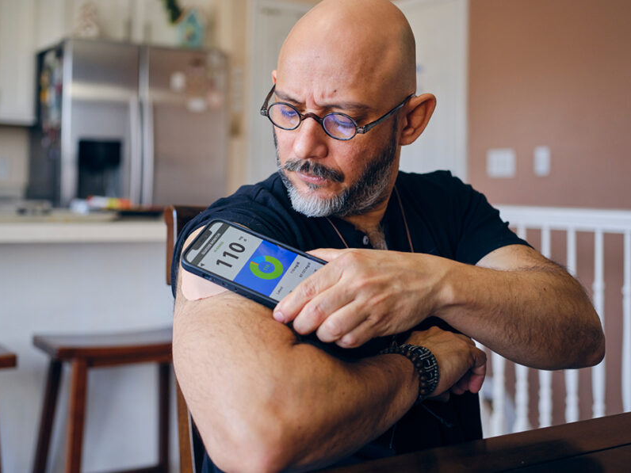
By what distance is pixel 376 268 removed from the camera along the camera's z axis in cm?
76

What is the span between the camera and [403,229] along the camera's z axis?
1075mm

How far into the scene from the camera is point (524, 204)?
330 cm

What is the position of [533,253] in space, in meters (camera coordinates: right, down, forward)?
(0.36, 0.03, 1.10)

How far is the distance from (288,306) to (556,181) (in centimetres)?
269

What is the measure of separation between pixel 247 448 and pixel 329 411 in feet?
0.31

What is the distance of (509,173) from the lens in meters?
3.37

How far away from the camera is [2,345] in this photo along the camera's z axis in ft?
6.55

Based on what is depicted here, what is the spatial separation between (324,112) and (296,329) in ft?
1.13

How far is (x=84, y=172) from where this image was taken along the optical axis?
371 centimetres

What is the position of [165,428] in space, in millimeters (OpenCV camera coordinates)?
(-508, 649, 2202)

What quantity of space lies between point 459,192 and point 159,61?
2.98 metres

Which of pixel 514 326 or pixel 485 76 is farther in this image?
pixel 485 76

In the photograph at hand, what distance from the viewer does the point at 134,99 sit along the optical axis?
3725 mm

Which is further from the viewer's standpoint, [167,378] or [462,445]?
[167,378]

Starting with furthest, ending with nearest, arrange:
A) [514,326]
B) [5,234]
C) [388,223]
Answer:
1. [5,234]
2. [388,223]
3. [514,326]

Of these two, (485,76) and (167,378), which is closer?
(167,378)

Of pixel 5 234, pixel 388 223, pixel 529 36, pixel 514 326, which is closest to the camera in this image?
pixel 514 326

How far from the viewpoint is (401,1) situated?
404 cm

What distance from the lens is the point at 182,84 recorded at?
12.6 feet

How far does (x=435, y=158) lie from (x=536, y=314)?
2987 mm

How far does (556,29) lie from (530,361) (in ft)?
8.57

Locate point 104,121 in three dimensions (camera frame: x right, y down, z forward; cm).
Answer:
(-119, -65, 365)
